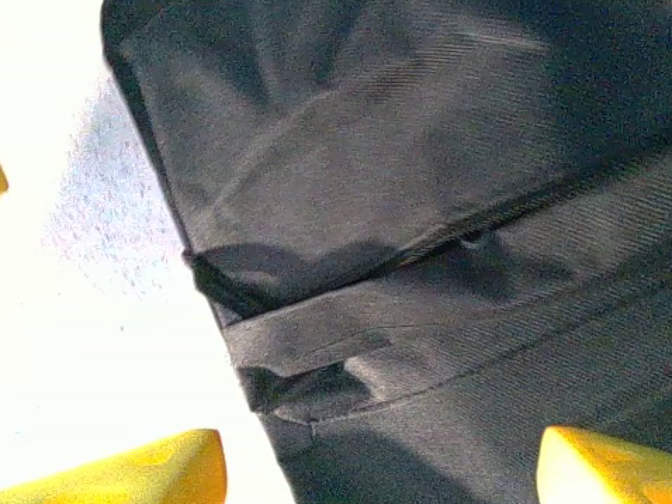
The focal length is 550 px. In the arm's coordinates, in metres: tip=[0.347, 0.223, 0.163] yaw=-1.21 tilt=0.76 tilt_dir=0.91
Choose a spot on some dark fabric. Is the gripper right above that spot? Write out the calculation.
Dark fabric: pixel (456, 162)
Going straight down, the gripper lands at: (516, 399)
Gap right in the image: about -0.005 m
Gap up in the image: about 0.071 m
Image right, in the arm's axes = (cos(yaw), sin(yaw)) = (cos(-1.21), sin(-1.21)) = (0.353, -0.936)
Image up, in the arm's axes = (-sin(yaw), cos(yaw)) = (0.936, 0.353)
Move = gap right * image right + gap up * image up = -0.005 * (0.353, -0.936) + 0.071 * (0.936, 0.353) = (0.065, 0.030) m
Target = tip + move = (0.347, 0.223) + (0.065, 0.030) = (0.412, 0.253) m
Distance to move = sqrt(0.065^2 + 0.030^2) = 0.072 m
Lined up (within 0.02 m)? 0.072 >= 0.02, so no
